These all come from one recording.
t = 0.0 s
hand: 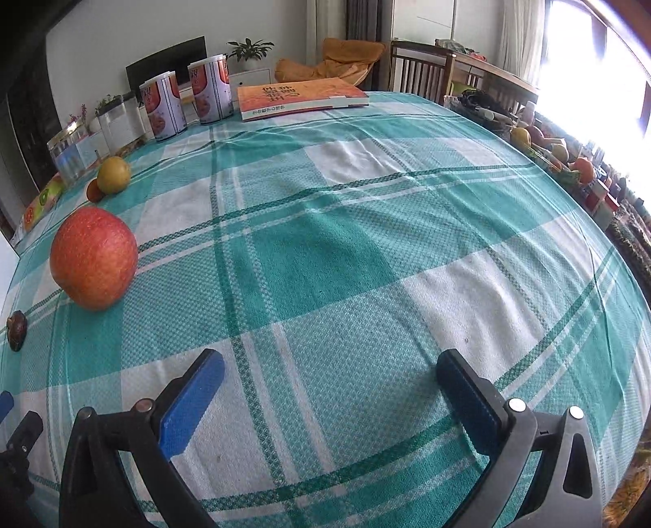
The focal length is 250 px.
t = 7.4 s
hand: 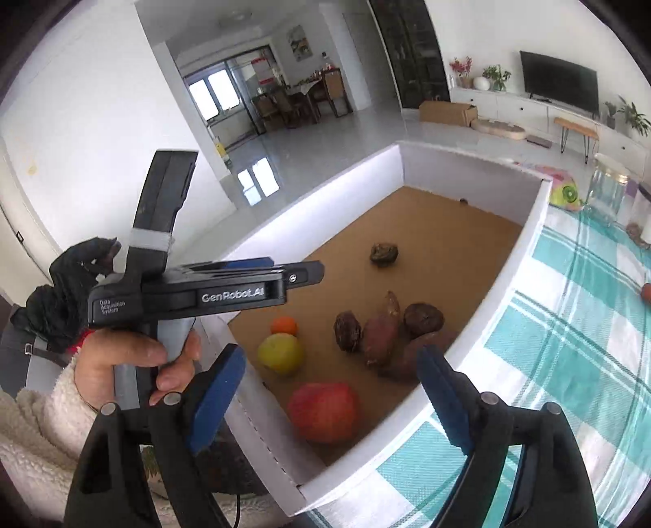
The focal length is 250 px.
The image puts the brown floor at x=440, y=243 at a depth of 35 centimeters.
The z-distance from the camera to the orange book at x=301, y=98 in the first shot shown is 30 centimeters.
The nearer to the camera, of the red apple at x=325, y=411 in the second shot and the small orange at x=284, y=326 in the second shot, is the red apple.
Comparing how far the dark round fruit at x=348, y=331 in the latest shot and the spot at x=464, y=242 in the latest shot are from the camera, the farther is the spot at x=464, y=242 in the latest shot.
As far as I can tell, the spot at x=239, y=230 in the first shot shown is 16 centimeters from the camera.
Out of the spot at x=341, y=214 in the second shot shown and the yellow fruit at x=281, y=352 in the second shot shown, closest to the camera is the yellow fruit at x=281, y=352 in the second shot shown.
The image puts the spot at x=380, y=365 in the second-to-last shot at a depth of 11 centimeters.
